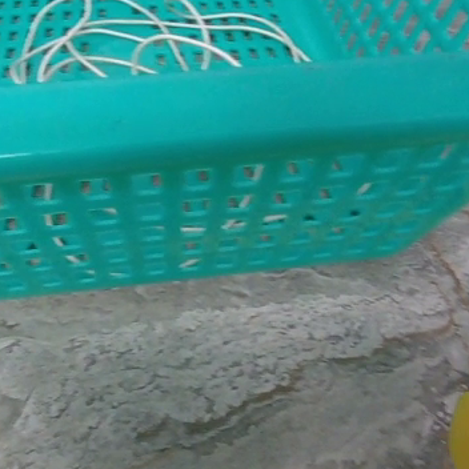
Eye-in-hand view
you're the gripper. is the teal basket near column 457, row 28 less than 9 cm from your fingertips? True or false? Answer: false
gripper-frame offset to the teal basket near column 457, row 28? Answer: 8.6 cm right, then 5.8 cm up, then 11.3 cm forward
